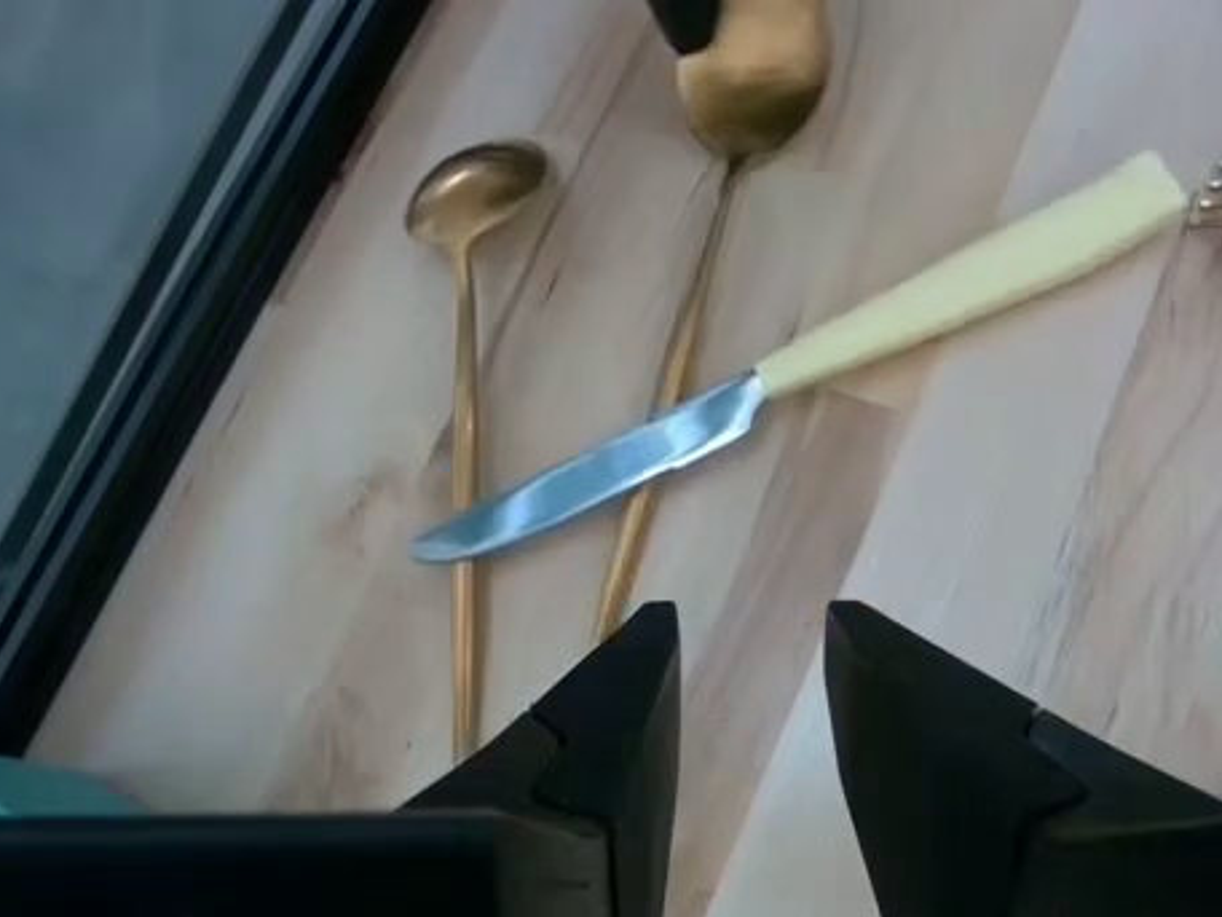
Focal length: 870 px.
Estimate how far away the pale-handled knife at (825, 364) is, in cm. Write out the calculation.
Real size ≈ 21.8 cm
Opposite edges: (451, 561), (1175, 182)
Apparent size = √((1175 - 451)² + (561 - 182)²) = 817 px
Depth = focal length · real size / apparent size = 870 · 21.8 / 817 = 23.2 cm
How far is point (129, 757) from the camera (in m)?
0.271
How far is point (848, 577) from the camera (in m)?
0.217
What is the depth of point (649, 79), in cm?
28.2
